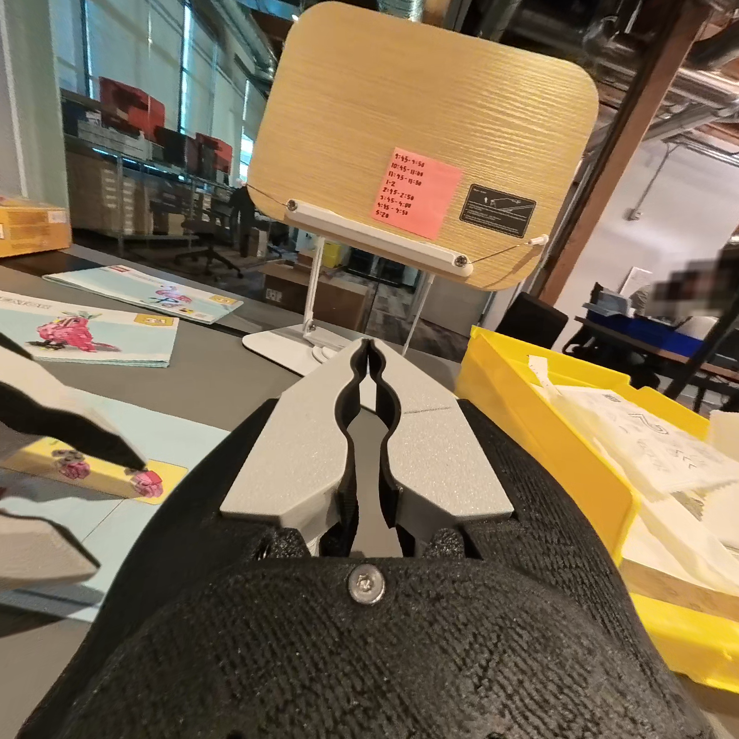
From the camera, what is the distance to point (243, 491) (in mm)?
69

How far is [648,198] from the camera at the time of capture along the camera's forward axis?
3963mm

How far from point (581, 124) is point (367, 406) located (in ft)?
1.18

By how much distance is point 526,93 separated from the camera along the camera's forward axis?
1.040ft

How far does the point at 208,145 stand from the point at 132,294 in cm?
515.1

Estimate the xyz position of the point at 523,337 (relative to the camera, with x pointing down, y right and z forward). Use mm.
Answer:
(-273, 1322, 2666)

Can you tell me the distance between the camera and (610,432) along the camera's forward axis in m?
0.22

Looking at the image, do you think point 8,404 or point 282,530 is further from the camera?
point 8,404

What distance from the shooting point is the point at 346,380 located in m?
0.10

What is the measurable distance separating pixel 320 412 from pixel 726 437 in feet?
1.12

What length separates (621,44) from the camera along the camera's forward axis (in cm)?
214.4

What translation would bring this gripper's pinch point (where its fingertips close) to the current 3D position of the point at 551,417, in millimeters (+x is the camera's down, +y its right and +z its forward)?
(43, 111, 36)

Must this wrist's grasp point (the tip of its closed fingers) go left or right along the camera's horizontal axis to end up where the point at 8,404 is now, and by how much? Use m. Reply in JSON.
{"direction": "left", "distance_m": 0.141}

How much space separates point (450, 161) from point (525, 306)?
2580 millimetres

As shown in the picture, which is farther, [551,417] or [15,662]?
[551,417]

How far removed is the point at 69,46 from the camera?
2807 mm

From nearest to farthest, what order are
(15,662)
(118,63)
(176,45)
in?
(15,662)
(118,63)
(176,45)

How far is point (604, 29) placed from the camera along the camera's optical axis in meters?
2.12

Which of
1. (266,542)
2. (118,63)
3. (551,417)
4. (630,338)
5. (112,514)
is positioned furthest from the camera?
(118,63)

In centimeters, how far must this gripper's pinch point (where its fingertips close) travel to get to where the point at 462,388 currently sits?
24.7

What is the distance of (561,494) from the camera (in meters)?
0.07

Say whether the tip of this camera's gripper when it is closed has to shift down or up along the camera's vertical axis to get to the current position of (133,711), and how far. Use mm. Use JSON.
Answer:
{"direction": "down", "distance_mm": 56}

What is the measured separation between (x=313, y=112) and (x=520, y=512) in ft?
1.41

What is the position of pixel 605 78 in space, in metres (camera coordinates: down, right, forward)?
(-2.326, 1.889, 2.480)

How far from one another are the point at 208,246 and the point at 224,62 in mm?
3437

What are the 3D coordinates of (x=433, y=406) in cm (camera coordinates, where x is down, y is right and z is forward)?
(1.1, 1.9, 9.3)

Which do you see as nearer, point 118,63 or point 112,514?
point 112,514
